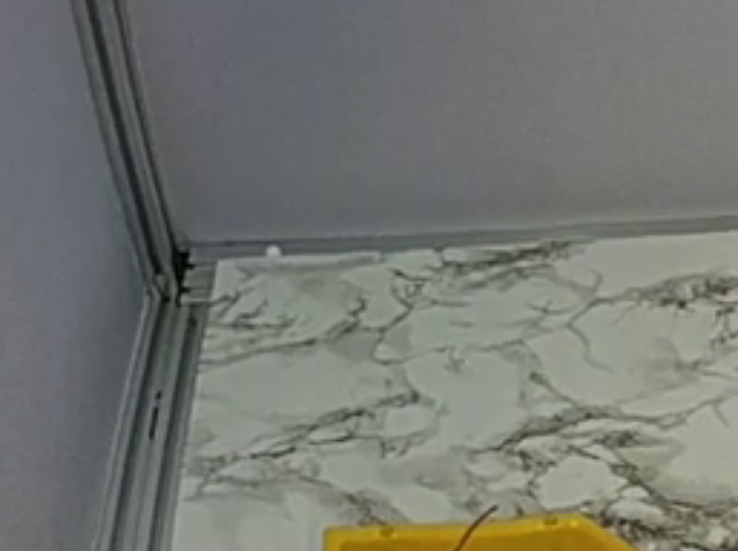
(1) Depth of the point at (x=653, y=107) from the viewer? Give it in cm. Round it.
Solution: 73
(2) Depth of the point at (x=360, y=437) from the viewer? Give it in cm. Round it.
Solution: 66
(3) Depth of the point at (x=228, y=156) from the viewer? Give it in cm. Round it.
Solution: 77
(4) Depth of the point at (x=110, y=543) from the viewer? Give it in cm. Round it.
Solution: 64
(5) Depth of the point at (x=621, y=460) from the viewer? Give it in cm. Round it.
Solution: 62
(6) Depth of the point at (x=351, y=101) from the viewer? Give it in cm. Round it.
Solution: 73
